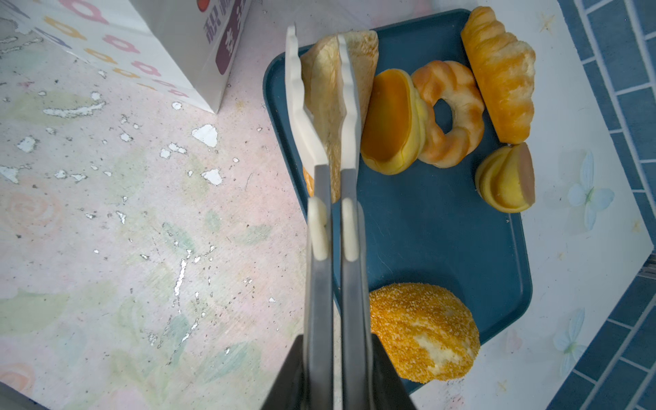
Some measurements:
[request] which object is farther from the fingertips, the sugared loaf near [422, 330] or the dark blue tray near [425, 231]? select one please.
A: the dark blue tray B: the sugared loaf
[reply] A
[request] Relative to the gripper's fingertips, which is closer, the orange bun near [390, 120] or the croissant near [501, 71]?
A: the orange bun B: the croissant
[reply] A
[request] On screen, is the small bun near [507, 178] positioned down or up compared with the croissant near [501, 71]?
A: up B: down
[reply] B
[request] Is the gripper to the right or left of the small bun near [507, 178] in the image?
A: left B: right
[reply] A
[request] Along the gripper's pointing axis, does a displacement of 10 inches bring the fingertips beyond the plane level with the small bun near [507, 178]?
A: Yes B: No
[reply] A
